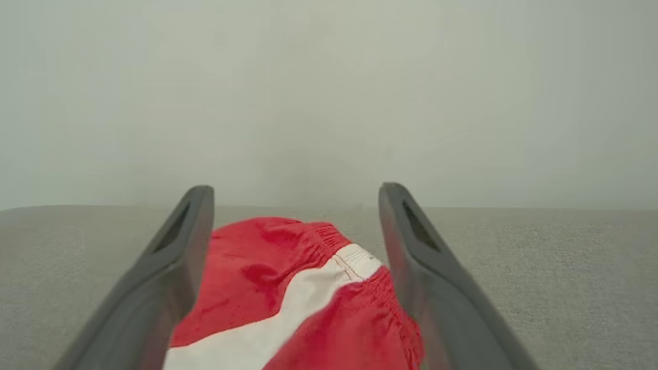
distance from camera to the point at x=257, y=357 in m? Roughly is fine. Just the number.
0.17
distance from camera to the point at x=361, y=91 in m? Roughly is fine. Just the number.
0.53
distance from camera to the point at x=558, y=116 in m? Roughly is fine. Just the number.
0.49
